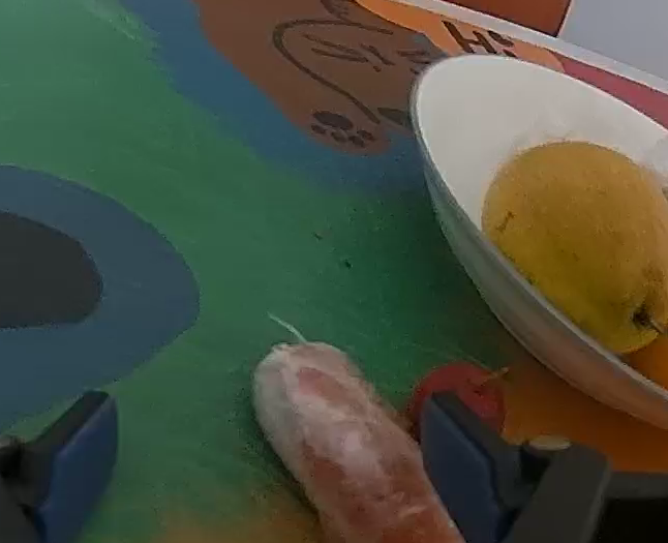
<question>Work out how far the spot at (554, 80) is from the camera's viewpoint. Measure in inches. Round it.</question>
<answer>13 inches</answer>
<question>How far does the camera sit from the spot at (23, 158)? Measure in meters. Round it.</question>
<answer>0.22 meters</answer>
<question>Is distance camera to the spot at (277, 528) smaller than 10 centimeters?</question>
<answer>nope</answer>
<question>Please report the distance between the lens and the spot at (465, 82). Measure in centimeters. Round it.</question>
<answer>30 centimeters</answer>
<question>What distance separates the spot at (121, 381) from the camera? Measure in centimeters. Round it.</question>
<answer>18 centimeters</answer>
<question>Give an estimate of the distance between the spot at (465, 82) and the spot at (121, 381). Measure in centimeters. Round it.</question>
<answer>19 centimeters</answer>
